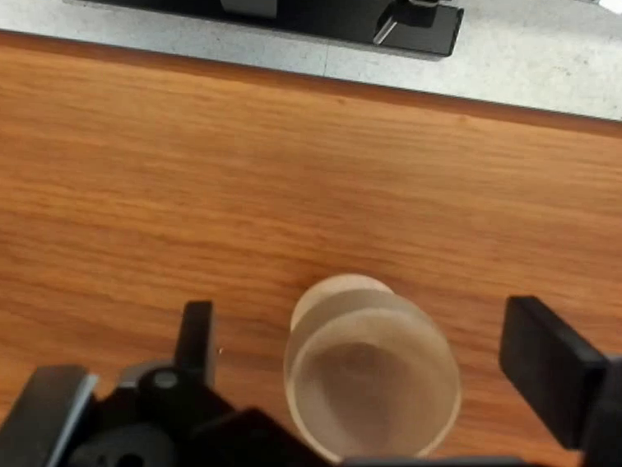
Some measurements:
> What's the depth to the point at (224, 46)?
The camera sees the point at (224, 46) at a depth of 37.1 inches.
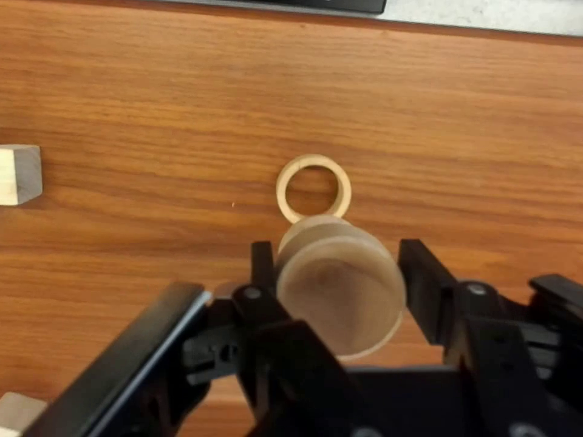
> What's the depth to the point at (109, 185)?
The camera sees the point at (109, 185) at a depth of 10.0 inches.
